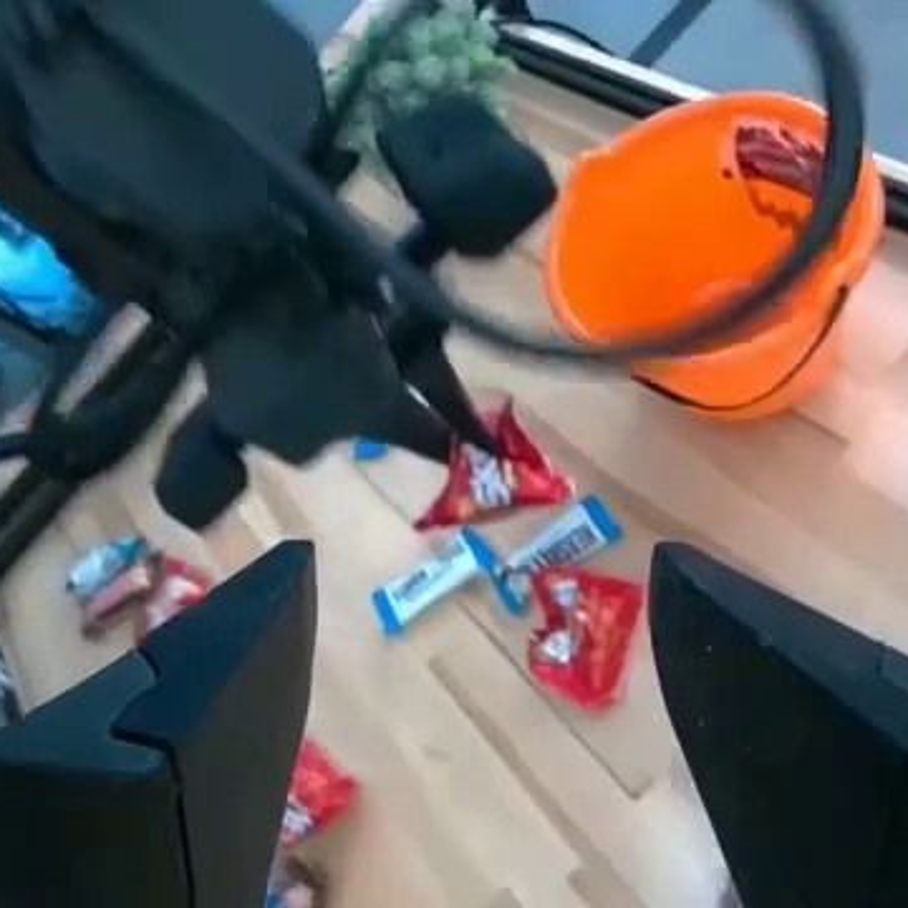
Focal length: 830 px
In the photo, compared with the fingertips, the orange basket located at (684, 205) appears higher.
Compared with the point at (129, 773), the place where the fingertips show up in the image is higher.
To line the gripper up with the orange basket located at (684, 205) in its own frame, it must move 0.8 inches up.
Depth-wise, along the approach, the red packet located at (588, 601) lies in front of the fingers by 13.1 inches.
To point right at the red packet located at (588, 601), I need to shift 3.4 inches right and 8.0 inches down.
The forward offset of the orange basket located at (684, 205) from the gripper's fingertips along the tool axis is 16.5 inches.
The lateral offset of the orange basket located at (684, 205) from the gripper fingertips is 5.7 inches right.
